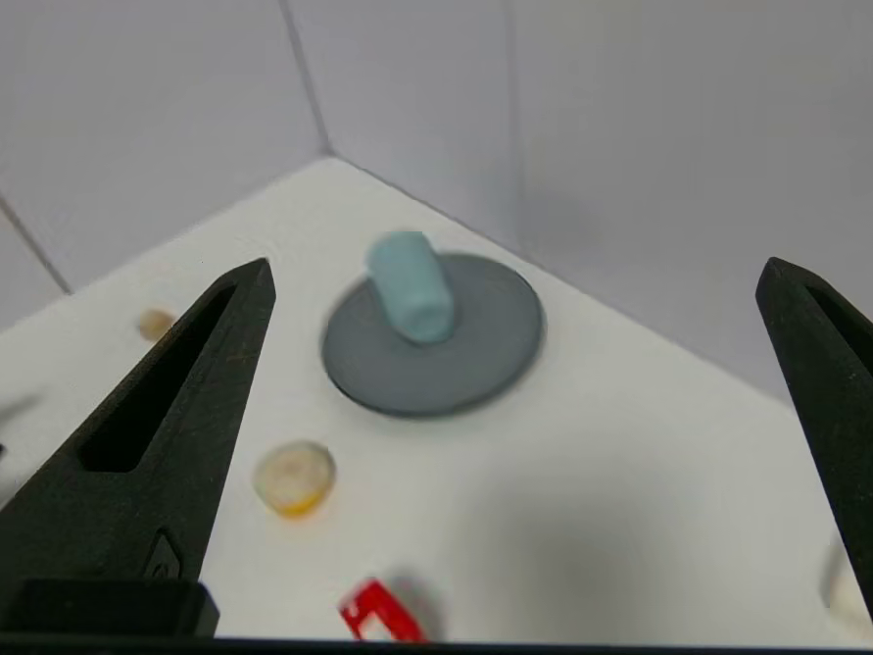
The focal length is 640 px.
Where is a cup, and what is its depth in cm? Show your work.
Position in the image: (412, 286)
Edges: (390, 233), (432, 343)
Apparent size = sqrt((432 - 390)**2 + (343 - 233)**2) = 118 px
Actual size ~ 12.6 cm
Distance = focal length * actual size / apparent size = 640 * 12.6 / 118 = 68.3 cm
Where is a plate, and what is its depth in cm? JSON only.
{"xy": [493, 341], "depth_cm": 66.5}
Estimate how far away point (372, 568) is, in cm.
49.7
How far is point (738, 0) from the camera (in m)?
0.400
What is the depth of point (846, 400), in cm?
9.6
